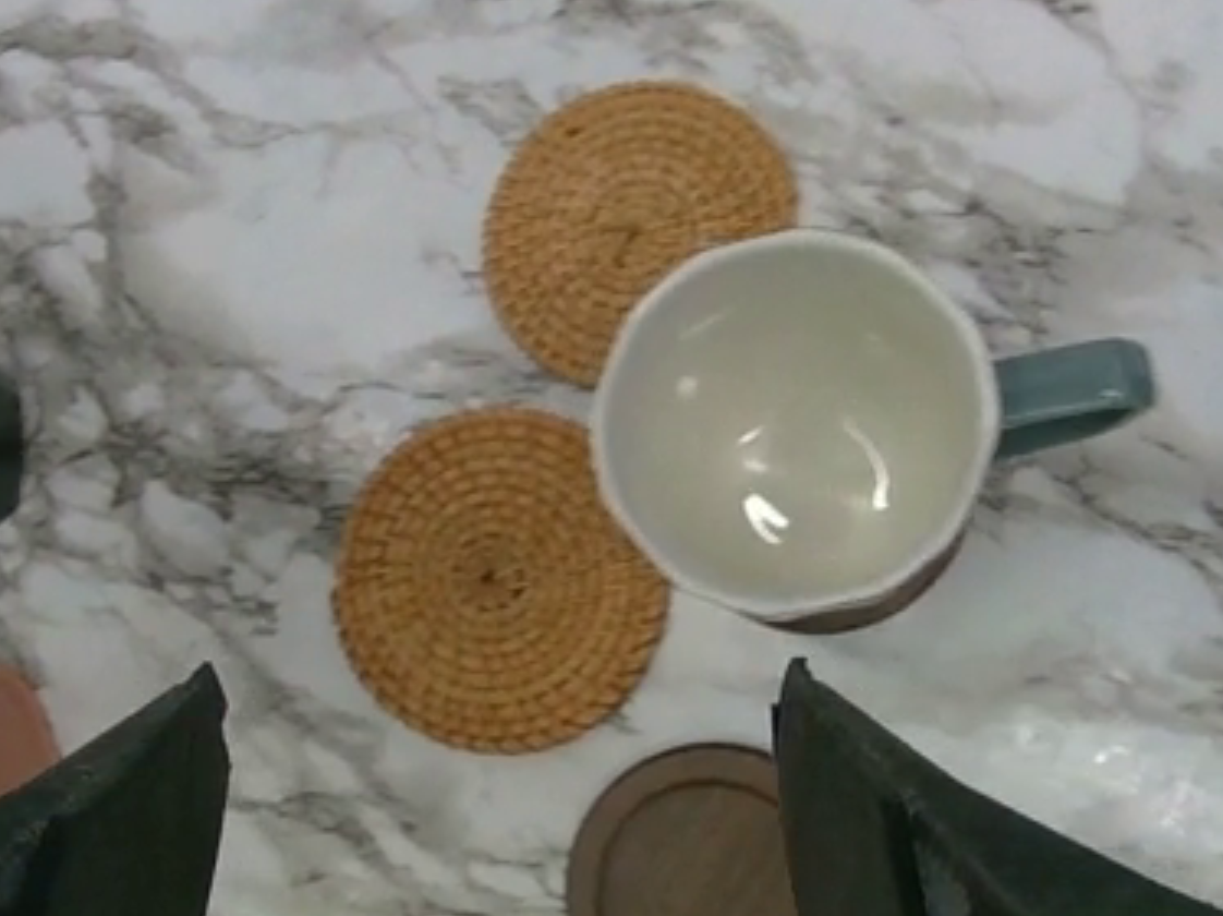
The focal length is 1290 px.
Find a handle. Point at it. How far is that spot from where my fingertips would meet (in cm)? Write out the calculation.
Where the fingertips would meet: at (498, 710), depth ~ 14.9 cm
Handle: at (1061, 394), depth ~ 26.8 cm
Ahead = object depth - fingertip depth = 26.8 - 14.9 = 11.9 cm
Right of the fingertips ~ 11.3 cm
Down from the fingertips ~ -5.0 cm
Distance = sqrt(ahead**2 + right**2 + down**2) = sqrt(11.9**2 + 11.3**2 + (-5.0)**2) = 17.2 cm
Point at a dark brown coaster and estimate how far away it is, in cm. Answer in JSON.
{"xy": [678, 891], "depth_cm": 37.6}
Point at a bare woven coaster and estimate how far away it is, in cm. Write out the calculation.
Location: (501, 616)
Opposite edges: (410, 439), (568, 736)
Span in pixels = sqrt((568 - 410)**2 + (736 - 439)**2) = 336 px
Physical span ~ 10.6 cm
Depth = focal length * physical span / span in pixels = 1290 * 10.6 / 336 = 40.7 cm
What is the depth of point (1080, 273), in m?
0.372
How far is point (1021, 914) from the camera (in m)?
0.080
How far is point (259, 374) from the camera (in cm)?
43.2
